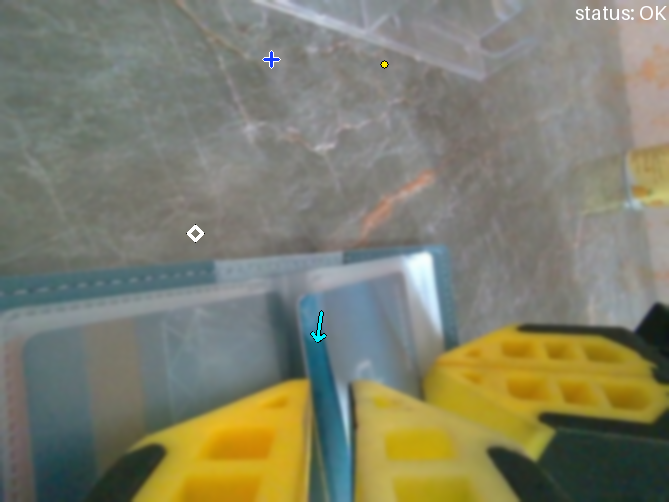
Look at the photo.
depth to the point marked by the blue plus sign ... 0.117 meters.
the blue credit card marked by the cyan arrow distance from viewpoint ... 0.099 meters.
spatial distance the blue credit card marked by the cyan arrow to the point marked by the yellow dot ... 0.111 meters.
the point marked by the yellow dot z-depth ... 0.156 meters.
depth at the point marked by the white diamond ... 0.096 meters.
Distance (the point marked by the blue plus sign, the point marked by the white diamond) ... 0.057 meters.
